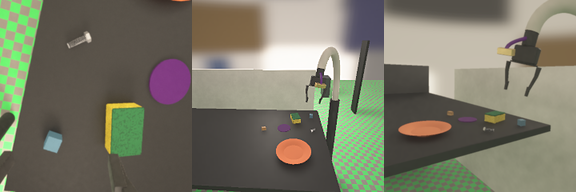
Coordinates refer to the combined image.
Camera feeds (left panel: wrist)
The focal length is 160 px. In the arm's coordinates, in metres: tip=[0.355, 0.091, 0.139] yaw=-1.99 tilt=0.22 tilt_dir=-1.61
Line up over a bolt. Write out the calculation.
Bolt: pixel (80, 39)
Going straight down, the gripper lands at: (58, 113)
Gap right in the picture ≈ 0.038 m
Gap up in the picture ≈ 0.126 m
Picture right, in the arm's axes = (cos(yaw), sin(yaw)) = (cos(-1.99), sin(-1.99)) = (-0.407, -0.913)
Picture up, in the arm's axes = (-sin(yaw), cos(yaw)) = (0.913, -0.407)
Move = gap right · picture right + gap up · picture up = 0.038 · (-0.407, -0.913) + 0.126 · (0.913, -0.407) = (0.100, -0.086) m
Goal = tip + move = (0.355, 0.091) + (0.100, -0.086) = (0.455, 0.005) m
Distance to move = √(0.100² + (-0.086)²) = 0.132 m
Lined up to begin with (within 0.02 m)? 0.132 ≥ 0.02, so no
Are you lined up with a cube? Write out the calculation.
Cube: pixel (53, 141)
Going straight down, the gripper lands at: (58, 113)
Gap right in the picture ≈ -0.010 m
Gap up in the picture ≈ -0.043 m
Picture right, in the arm's axes = (cos(yaw), sin(yaw)) = (cos(-1.99), sin(-1.99)) = (-0.407, -0.913)
Picture up, in the arm's axes = (-sin(yaw), cos(yaw)) = (0.913, -0.407)
Move = gap right · picture right + gap up · picture up = -0.010 · (-0.407, -0.913) + (-0.043) · (0.913, -0.407) = (-0.035, 0.027) m
Goal = tip + move = (0.355, 0.091) + (-0.035, 0.027) = (0.320, 0.118) m
Distance to move = √((-0.035)² + 0.027²) = 0.044 m
Lined up (within 0.02 m)? 0.044 ≥ 0.02, so no
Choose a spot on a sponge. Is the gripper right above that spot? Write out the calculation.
Sponge: pixel (124, 129)
Going straight down, the gripper lands at: (58, 113)
Gap right in the picture ≈ 0.111 m
Gap up in the picture ≈ -0.022 m
Picture right, in the arm's axes = (cos(yaw), sin(yaw)) = (cos(-1.99), sin(-1.99)) = (-0.407, -0.913)
Picture up, in the arm's axes = (-sin(yaw), cos(yaw)) = (0.913, -0.407)
Move = gap right · picture right + gap up · picture up = 0.111 · (-0.407, -0.913) + (-0.022) · (0.913, -0.407) = (-0.065, -0.092) m
Goal = tip + move = (0.355, 0.091) + (-0.065, -0.092) = (0.290, -0.001) m
Distance to move = √((-0.065)² + (-0.092)²) = 0.113 m
Lined up (within 0.02 m)? 0.113 ≥ 0.02, so no
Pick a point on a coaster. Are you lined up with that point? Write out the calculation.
Coaster: pixel (169, 81)
Going straight down, the gripper lands at: (58, 113)
Gap right in the picture ≈ 0.215 m
Gap up in the picture ≈ 0.056 m
Picture right, in the arm's axes = (cos(yaw), sin(yaw)) = (cos(-1.99), sin(-1.99)) = (-0.407, -0.913)
Picture up, in the arm's axes = (-sin(yaw), cos(yaw)) = (0.913, -0.407)
Move = gap right · picture right + gap up · picture up = 0.215 · (-0.407, -0.913) + 0.056 · (0.913, -0.407) = (-0.036, -0.219) m
Goal = tip + move = (0.355, 0.091) + (-0.036, -0.219) = (0.319, -0.128) m
Distance to move = √((-0.036)² + (-0.219)²) = 0.222 m
Lined up (within 0.02 m)? 0.222 ≥ 0.02, so no
